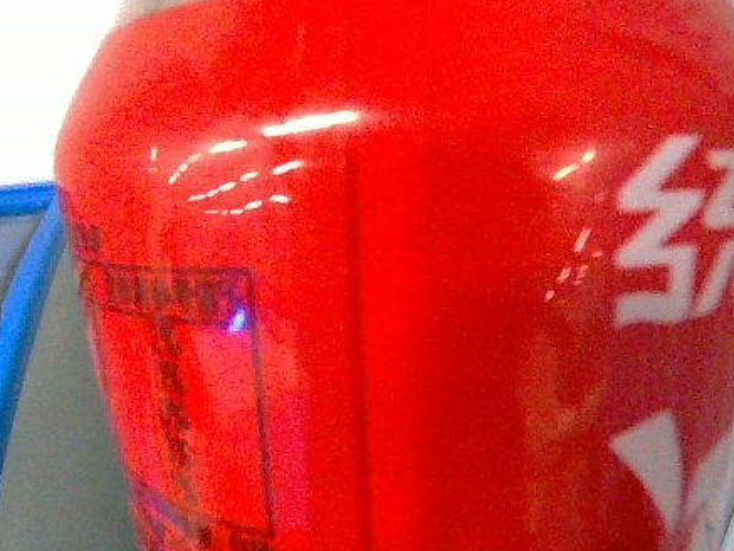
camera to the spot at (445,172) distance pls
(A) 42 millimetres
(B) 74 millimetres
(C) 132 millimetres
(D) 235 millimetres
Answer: (B) 74 millimetres
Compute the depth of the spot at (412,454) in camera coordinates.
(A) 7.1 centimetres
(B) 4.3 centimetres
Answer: (A) 7.1 centimetres
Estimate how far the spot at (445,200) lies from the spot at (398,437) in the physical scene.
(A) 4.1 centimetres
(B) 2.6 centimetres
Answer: (B) 2.6 centimetres
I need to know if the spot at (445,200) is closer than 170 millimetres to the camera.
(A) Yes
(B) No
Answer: (A) Yes
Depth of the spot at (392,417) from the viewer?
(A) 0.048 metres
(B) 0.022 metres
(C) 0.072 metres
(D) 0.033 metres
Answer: (C) 0.072 metres
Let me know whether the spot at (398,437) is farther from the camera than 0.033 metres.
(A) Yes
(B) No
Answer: (A) Yes
